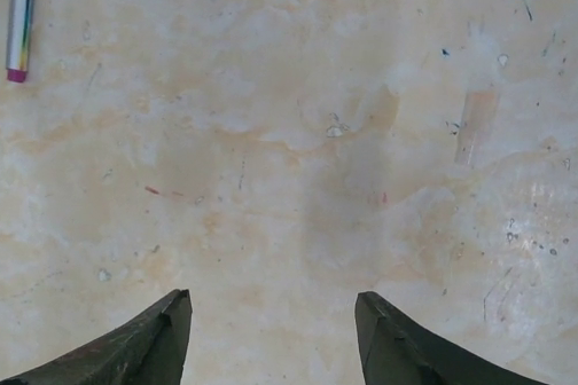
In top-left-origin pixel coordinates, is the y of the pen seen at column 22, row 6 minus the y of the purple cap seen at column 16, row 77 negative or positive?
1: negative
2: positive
1
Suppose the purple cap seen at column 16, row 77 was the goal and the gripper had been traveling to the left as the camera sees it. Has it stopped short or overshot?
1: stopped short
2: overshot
1
